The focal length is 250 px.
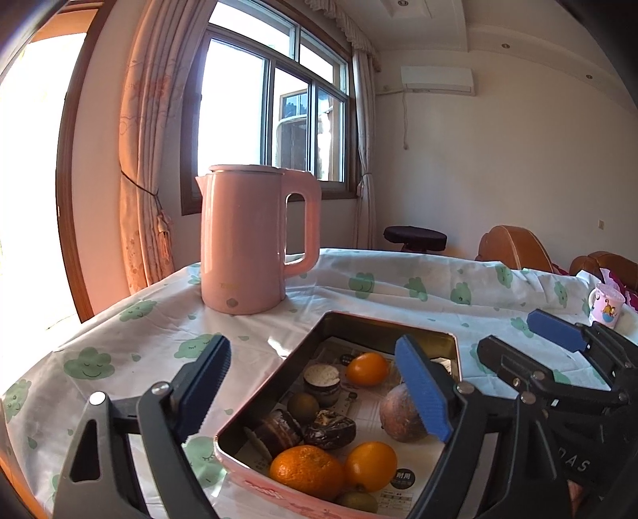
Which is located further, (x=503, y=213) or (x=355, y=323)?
(x=503, y=213)

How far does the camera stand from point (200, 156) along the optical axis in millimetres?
1017

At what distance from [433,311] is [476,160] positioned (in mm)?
2400

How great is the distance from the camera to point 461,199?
2.050 m

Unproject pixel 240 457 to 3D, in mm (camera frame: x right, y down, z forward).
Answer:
(-54, 137, 138)

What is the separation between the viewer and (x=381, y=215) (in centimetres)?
254.6

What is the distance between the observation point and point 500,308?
1.147 feet

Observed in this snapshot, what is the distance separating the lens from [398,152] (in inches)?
89.19

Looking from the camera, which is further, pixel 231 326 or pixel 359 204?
pixel 359 204

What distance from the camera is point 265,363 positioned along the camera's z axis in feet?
0.818

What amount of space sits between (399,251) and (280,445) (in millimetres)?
2423

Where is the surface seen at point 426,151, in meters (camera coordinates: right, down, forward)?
(1.192, -1.262, 2.110)

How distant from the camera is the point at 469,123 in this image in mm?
1739

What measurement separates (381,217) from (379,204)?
0.147m

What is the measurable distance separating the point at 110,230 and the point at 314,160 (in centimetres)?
154.2

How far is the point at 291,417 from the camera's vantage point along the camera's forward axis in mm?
149

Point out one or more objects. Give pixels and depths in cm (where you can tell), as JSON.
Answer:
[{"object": "round purple-brown fruit", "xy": [399, 411], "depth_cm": 14.5}, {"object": "stool", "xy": [415, 238], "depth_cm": 193.4}, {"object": "small cartoon mug", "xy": [606, 306]}, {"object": "pink electric kettle", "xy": [247, 240], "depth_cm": 33.1}, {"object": "pink rectangular tin", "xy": [383, 328], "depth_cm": 25.7}]

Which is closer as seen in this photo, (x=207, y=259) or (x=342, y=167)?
(x=207, y=259)
